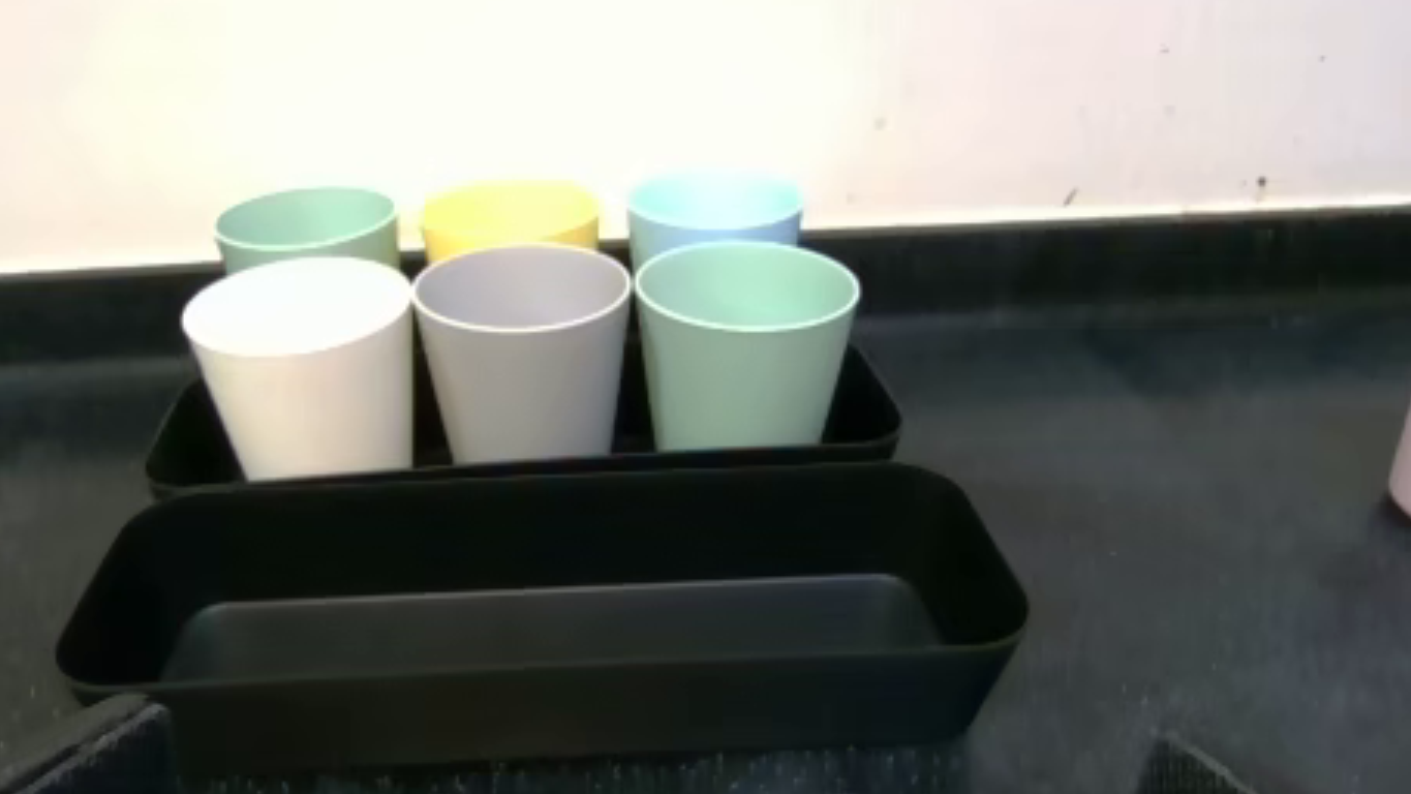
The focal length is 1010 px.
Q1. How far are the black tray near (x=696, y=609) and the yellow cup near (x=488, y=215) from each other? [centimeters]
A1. roughly 20.6 cm

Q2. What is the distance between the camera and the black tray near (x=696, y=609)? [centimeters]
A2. roughly 34.2 cm

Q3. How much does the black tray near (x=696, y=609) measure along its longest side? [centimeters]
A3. roughly 27.0 cm

